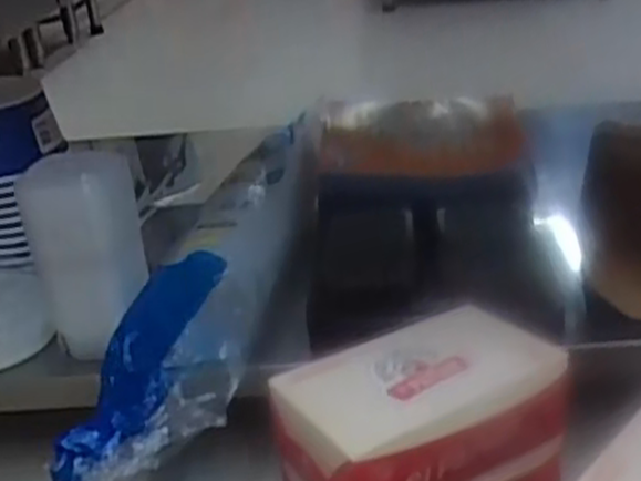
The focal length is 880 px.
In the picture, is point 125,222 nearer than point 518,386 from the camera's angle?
No

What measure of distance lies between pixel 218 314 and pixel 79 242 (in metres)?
0.132

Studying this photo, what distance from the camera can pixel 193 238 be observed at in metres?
0.744

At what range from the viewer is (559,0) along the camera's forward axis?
274.4cm

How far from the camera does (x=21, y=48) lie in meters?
2.639

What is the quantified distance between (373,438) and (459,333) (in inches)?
4.97

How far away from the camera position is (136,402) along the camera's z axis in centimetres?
60.3

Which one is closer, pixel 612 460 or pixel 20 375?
pixel 612 460

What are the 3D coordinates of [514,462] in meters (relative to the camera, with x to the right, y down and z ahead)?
(0.133, 0.152, 0.595)

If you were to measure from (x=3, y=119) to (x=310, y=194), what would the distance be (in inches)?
11.34

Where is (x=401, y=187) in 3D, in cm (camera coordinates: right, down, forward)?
(7.9, -5.1, 86.1)

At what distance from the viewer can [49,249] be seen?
71.4cm

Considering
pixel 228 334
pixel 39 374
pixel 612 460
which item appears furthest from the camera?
pixel 39 374

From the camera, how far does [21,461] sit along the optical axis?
0.821m

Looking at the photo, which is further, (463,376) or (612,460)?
(463,376)

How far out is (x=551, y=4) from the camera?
2703 mm

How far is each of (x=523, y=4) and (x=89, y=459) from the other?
2341 mm

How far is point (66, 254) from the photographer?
721mm

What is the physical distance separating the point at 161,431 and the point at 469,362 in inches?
8.39

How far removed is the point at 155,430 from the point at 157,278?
0.469 feet

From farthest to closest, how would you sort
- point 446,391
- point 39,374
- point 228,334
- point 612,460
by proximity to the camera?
point 39,374 → point 228,334 → point 446,391 → point 612,460

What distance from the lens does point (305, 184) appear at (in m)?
0.860

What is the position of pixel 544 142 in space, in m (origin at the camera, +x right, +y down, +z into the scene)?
(0.302, -0.132, 1.179)
